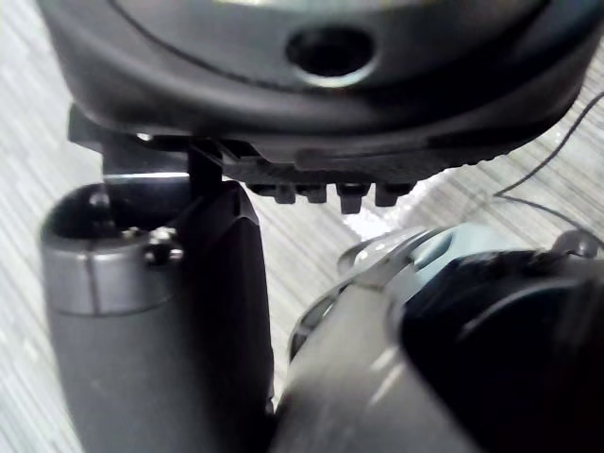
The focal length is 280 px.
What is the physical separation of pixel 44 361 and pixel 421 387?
4.144 feet

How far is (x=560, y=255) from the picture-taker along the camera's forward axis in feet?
0.220

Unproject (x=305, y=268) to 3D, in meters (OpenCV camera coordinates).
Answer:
(-0.007, 0.094, 0.726)

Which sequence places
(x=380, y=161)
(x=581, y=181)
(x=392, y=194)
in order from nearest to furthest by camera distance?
(x=380, y=161) < (x=392, y=194) < (x=581, y=181)

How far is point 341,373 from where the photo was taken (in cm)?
7.6

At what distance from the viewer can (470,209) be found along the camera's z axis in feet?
1.938

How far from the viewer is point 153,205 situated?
0.183 ft

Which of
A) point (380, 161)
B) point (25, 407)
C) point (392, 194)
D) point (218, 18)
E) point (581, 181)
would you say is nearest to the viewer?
point (218, 18)

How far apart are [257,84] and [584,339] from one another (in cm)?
9.0

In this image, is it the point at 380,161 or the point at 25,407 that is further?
the point at 25,407

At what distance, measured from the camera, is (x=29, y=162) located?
3.200 ft

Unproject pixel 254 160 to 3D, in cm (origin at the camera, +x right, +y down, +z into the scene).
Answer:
(-1.3, -1.7, 7.0)

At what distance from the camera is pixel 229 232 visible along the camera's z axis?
0.060 meters

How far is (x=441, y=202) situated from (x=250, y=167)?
60.6cm

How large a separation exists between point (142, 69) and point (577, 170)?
2.460 ft

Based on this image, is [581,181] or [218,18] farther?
[581,181]

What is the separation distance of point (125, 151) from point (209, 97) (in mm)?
21

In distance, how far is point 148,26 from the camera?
4.2cm

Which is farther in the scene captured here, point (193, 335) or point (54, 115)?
point (54, 115)

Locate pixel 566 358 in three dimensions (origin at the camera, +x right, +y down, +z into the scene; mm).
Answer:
(58, 28, 63)

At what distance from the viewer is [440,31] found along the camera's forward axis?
4.0 centimetres

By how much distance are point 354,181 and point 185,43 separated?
0.169 ft

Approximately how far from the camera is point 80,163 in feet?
2.937
